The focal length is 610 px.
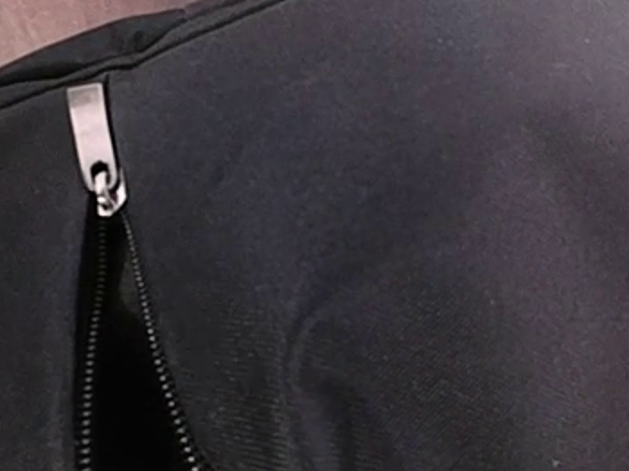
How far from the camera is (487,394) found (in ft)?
0.375

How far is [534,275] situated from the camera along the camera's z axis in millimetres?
123

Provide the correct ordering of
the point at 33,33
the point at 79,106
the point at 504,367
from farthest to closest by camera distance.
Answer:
the point at 33,33 > the point at 79,106 > the point at 504,367

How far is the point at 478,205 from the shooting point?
129 mm

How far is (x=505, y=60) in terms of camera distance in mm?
143

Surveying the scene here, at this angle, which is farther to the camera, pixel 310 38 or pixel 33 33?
pixel 33 33

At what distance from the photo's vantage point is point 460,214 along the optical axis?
0.420 ft

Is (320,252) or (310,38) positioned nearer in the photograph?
(320,252)

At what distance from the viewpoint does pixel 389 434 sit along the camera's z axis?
0.111m

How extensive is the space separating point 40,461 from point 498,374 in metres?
0.094

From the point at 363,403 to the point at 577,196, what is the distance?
0.223ft

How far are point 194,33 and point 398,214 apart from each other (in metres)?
0.071

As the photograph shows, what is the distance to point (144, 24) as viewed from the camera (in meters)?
0.153

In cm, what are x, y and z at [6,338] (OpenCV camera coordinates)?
(-6.6, 2.0, 11.8)

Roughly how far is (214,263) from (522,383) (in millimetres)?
67

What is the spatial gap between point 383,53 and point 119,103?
6.4 centimetres

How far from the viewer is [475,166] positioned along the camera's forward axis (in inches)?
5.22

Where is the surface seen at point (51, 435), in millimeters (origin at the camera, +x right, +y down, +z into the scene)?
(-53, 38, 110)

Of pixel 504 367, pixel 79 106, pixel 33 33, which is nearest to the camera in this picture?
pixel 504 367

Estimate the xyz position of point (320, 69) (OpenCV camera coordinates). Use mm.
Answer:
(1, -40, 142)

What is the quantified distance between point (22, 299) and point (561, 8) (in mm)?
153

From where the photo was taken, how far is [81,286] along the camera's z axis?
0.122 metres
